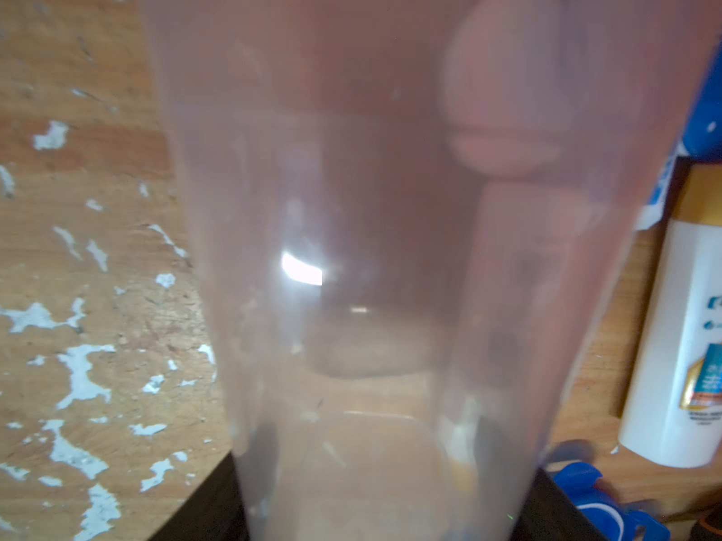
- Please tell me the depth of the surface at (x=699, y=211) as seen from the camera.
- The depth is 0.098 metres.
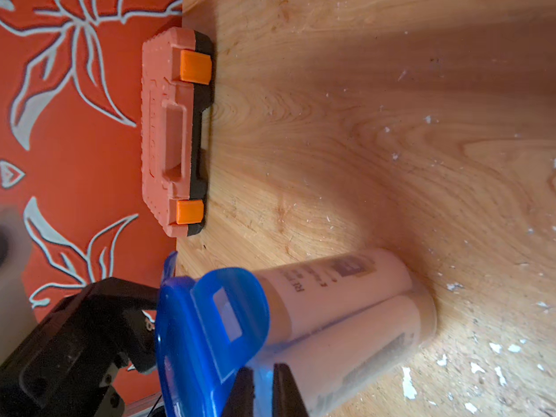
- Please tell me the depth of the surface at (x=77, y=93) as seen from the camera.
- The depth is 0.471 metres.
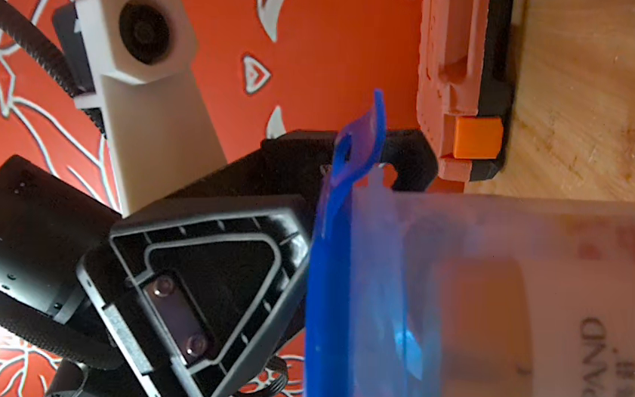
- Please tell me the depth of the surface at (x=450, y=145) as seen from the camera.
- The depth is 0.443 metres.
